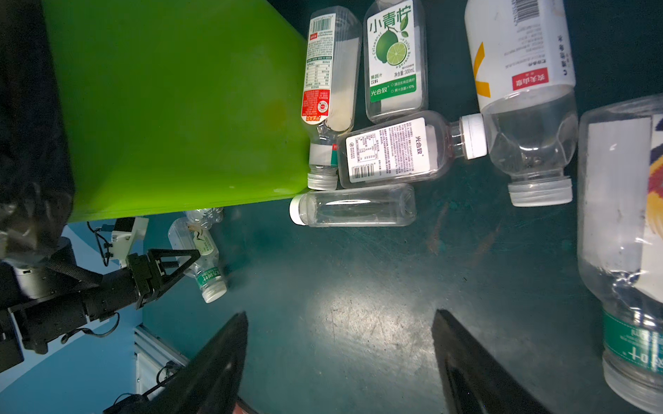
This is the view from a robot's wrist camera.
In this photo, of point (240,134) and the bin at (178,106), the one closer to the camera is the bin at (178,106).
